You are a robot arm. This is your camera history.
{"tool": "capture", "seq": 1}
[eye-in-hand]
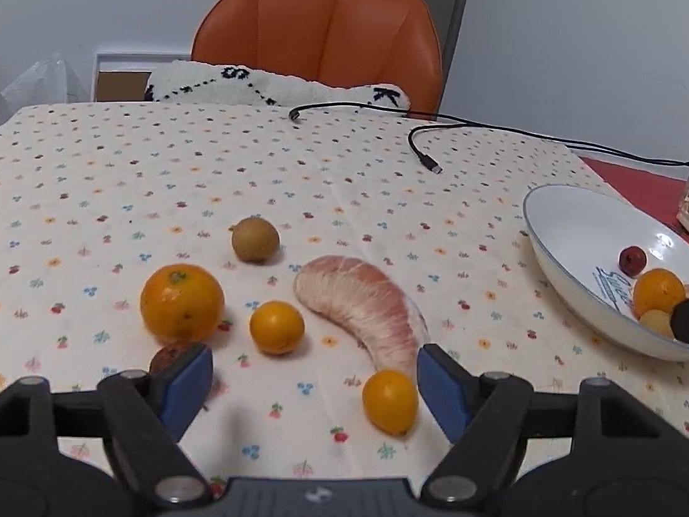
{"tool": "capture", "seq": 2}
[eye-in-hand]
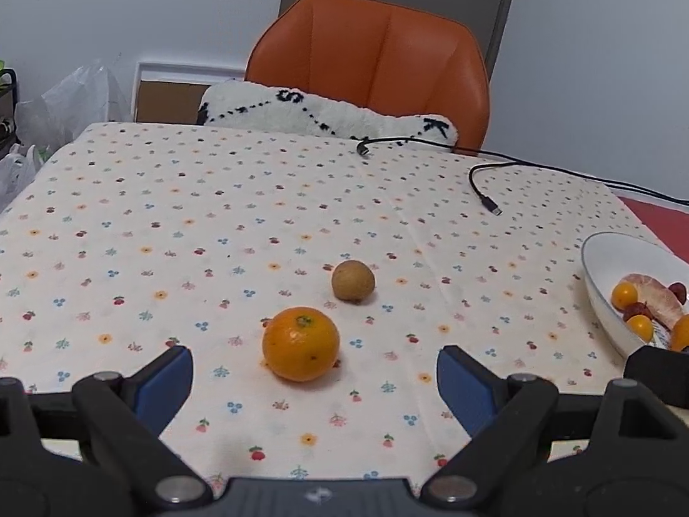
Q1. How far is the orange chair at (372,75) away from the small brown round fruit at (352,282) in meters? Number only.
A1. 0.725

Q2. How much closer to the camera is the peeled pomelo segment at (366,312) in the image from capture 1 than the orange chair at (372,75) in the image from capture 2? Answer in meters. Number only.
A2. 0.678

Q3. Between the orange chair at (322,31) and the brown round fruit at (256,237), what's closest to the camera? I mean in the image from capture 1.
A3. brown round fruit

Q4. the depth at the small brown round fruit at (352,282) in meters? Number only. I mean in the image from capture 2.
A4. 0.290

